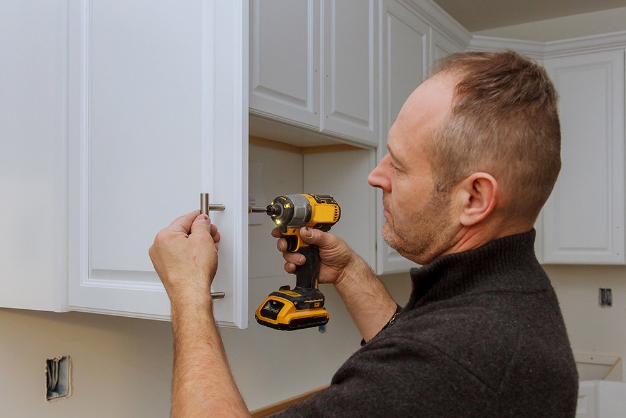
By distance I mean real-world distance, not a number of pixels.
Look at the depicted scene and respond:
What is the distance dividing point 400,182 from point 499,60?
235mm

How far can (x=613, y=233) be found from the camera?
2802 millimetres

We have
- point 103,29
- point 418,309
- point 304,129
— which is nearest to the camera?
point 418,309

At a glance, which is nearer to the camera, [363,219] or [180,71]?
[180,71]

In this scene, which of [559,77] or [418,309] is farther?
[559,77]

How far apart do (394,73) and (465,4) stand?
3.51ft

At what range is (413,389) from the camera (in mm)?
715

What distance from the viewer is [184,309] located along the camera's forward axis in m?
0.98

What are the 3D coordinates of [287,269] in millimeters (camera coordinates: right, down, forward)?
(-50, 120, 1185)

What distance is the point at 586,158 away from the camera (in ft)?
9.45

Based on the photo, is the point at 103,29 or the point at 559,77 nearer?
the point at 103,29

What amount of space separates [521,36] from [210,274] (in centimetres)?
286

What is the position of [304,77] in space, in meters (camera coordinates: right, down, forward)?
(-0.02, -0.37, 1.69)

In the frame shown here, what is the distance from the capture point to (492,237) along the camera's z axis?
35.5 inches

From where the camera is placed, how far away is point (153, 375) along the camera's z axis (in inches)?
71.5

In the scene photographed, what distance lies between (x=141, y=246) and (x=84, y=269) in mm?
186

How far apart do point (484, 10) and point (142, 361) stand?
7.94ft

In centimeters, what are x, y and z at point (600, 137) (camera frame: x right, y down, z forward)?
(138, -34, 284)

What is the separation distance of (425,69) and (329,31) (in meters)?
0.73

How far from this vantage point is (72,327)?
1.61m

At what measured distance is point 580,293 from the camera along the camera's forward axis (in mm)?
3212

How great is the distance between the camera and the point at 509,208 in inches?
34.4

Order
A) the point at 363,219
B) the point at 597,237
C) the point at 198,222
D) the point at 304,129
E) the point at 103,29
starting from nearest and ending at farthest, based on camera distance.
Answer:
the point at 198,222
the point at 103,29
the point at 304,129
the point at 363,219
the point at 597,237
